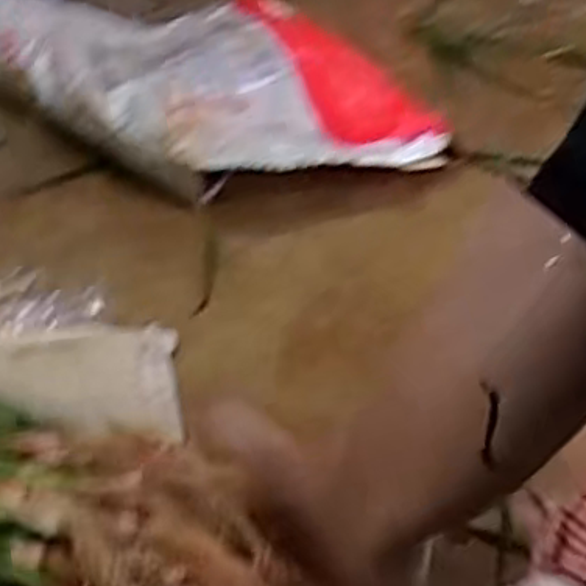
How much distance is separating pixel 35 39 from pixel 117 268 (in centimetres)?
39.1

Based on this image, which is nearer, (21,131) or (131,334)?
(131,334)

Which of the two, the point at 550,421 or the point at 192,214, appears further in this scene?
the point at 192,214

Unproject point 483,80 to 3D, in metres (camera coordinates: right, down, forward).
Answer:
(0.300, -0.333, 1.496)

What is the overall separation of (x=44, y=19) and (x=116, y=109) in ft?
0.669

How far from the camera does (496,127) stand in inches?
54.11

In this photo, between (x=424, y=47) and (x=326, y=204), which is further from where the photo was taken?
(x=424, y=47)

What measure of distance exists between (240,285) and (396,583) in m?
0.437

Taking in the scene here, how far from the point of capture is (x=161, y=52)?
50.62 inches

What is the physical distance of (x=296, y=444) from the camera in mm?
807

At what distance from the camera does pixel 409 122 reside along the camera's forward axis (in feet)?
4.040

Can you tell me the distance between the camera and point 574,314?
56.2 cm

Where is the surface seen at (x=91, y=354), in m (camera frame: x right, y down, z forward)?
(-0.193, 0.059, 0.870)

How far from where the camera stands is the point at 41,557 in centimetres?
52.9

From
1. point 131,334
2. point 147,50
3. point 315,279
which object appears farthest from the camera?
point 147,50

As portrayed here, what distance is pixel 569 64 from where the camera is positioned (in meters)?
1.610

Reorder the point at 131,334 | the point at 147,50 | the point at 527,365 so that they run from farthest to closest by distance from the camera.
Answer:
the point at 147,50 → the point at 131,334 → the point at 527,365

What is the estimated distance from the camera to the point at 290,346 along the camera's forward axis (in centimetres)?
95.1

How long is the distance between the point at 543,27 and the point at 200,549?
4.851ft

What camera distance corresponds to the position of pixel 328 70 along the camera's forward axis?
1314 mm

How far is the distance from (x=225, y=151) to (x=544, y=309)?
0.589 m

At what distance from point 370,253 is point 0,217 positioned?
1.421 feet

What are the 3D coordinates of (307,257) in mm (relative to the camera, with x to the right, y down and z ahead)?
(17, -40, 1081)
